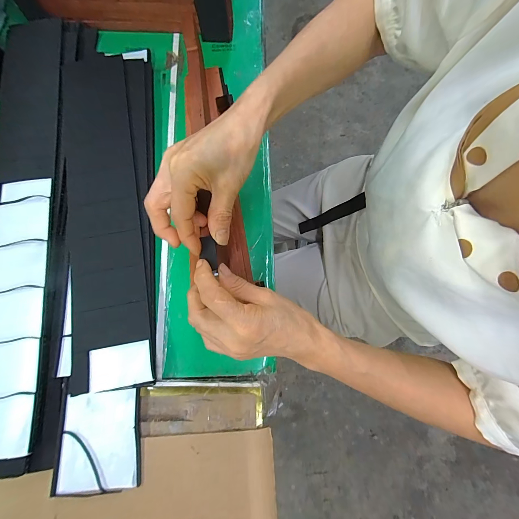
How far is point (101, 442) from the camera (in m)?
0.313
